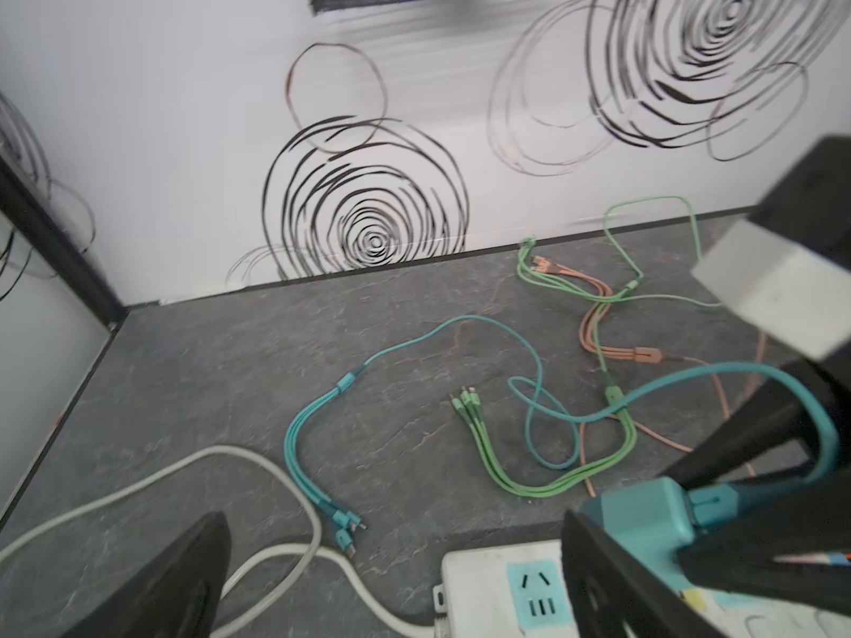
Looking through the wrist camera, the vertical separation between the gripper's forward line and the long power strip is 17.2 centimetres down.
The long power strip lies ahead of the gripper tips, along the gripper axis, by 7.6 centimetres.
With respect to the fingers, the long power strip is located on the right.
